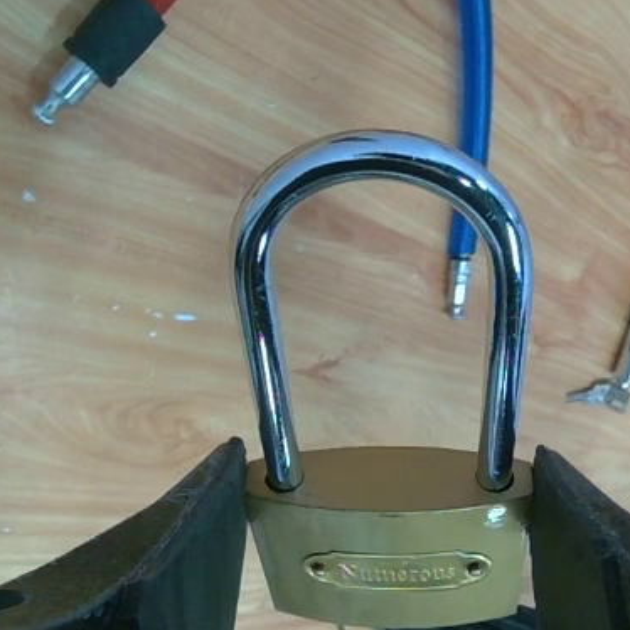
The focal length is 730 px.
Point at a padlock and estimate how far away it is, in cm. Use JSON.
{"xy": [388, 534], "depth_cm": 13.1}
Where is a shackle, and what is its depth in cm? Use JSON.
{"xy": [373, 154], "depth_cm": 11.0}
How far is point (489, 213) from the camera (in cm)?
11.3
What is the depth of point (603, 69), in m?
0.368
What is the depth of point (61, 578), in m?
0.082
